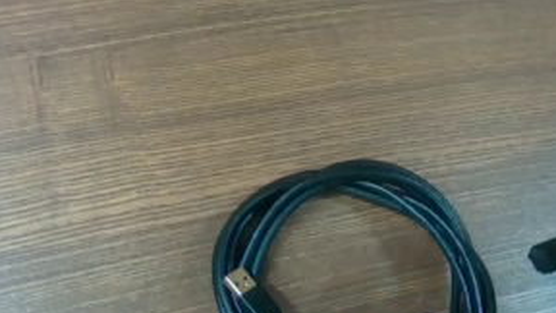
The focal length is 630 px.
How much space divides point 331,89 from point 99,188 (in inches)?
5.54

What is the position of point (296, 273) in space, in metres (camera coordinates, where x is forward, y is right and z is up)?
(0.331, 0.010, -0.062)

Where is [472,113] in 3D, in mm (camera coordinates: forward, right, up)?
(383, 121, 27)

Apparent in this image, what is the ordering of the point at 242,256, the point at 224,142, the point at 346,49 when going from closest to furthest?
1. the point at 242,256
2. the point at 224,142
3. the point at 346,49

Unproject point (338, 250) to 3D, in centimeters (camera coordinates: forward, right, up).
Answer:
(33.9, 3.4, -5.1)

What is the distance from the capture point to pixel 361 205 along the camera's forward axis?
0.350m

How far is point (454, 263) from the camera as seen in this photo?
12.65 inches

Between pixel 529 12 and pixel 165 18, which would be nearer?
pixel 165 18

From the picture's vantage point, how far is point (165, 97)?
352mm

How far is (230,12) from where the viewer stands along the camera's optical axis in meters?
0.377

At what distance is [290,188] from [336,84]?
8.0 cm

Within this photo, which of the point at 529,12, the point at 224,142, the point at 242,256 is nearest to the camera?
the point at 242,256

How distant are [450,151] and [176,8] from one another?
0.180m

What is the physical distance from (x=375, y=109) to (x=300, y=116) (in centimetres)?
4.7

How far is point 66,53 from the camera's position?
35.1 centimetres

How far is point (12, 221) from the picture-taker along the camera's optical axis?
0.317 metres

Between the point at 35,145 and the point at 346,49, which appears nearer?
the point at 35,145

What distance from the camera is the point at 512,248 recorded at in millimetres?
357

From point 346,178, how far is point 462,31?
0.142 metres

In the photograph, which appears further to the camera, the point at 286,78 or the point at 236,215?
the point at 286,78

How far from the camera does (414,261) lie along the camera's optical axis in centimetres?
34.4

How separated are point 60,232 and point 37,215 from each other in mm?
14

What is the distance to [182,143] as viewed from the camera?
1.131ft
